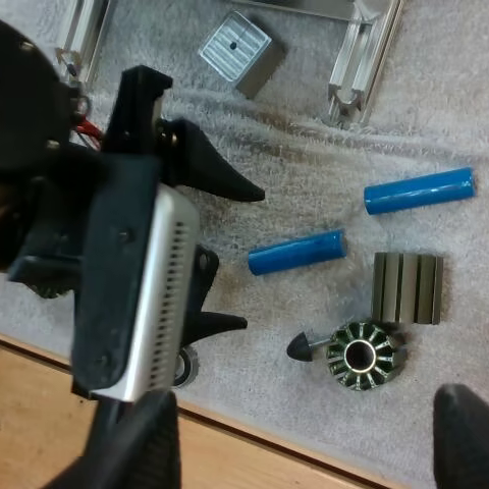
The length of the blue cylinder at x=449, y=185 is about 2.5in.
